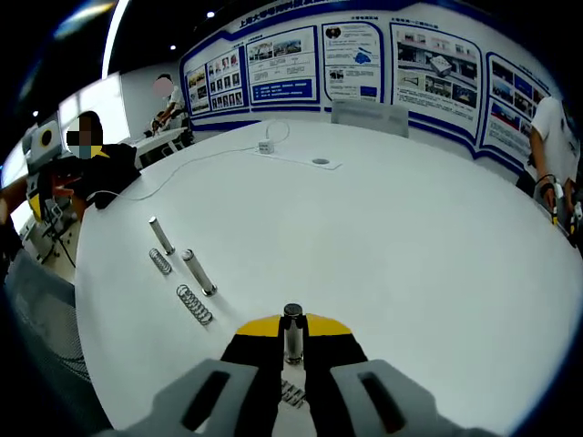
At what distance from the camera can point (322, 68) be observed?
162.5 centimetres

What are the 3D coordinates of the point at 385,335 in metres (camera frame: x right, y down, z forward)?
(0.081, 0.098, 0.136)

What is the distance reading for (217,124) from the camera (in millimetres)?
3247

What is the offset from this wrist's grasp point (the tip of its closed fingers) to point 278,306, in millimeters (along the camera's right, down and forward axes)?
(-20, 15, 44)

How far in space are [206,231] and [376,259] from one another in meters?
0.234

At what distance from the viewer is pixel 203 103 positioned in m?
3.099

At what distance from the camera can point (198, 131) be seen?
3.755m

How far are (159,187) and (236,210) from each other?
30.4 centimetres

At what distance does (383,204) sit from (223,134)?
2.907ft

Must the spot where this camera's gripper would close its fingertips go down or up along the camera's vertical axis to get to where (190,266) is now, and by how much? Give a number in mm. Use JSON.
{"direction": "up", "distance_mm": 25}

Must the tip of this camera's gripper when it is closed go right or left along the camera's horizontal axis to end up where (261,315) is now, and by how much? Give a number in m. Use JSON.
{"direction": "left", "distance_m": 0.035}

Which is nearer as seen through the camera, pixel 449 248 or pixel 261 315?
pixel 261 315

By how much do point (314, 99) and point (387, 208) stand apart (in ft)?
7.337

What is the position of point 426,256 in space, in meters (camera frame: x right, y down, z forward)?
(0.168, 0.040, 0.201)

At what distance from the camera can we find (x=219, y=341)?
140mm

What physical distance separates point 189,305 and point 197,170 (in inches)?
16.48

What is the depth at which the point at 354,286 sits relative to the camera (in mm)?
182

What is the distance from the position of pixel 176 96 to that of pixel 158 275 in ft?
9.492

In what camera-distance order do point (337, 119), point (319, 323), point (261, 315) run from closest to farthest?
point (319, 323) < point (261, 315) < point (337, 119)

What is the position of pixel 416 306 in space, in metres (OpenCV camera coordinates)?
(0.123, 0.082, 0.152)

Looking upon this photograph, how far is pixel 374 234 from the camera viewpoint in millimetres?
239

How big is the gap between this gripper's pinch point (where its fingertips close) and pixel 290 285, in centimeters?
6.3

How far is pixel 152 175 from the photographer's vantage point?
1.683 feet

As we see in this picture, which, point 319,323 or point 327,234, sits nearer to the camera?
point 319,323

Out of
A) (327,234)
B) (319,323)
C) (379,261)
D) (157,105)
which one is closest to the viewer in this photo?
(319,323)

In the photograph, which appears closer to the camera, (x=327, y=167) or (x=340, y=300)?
(x=340, y=300)

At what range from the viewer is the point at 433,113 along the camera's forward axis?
1.268 m
